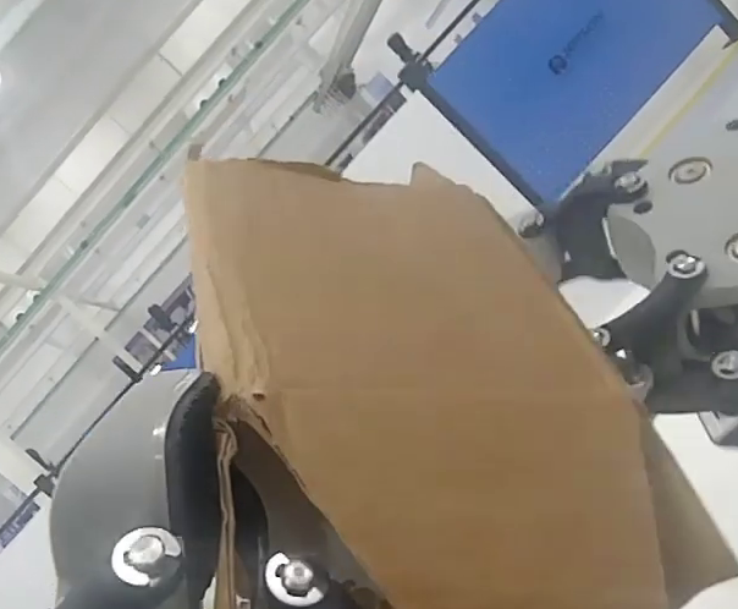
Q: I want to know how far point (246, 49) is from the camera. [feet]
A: 20.6
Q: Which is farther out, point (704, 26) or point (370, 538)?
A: point (704, 26)
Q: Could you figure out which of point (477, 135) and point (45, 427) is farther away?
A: point (45, 427)
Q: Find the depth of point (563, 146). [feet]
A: 11.8
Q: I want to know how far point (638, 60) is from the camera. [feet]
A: 12.1
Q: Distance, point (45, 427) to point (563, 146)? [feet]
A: 15.7
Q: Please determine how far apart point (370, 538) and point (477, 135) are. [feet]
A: 11.7
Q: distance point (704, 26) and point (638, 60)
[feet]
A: 1.3
